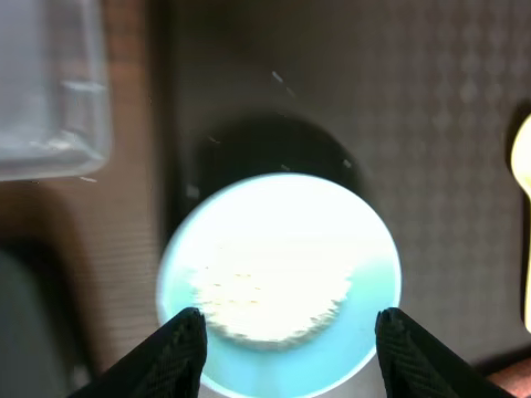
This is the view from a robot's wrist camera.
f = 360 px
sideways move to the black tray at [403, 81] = Right 7.2 centimetres.
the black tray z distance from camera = 22.3 centimetres.
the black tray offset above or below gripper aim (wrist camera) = Up 4.0 centimetres.
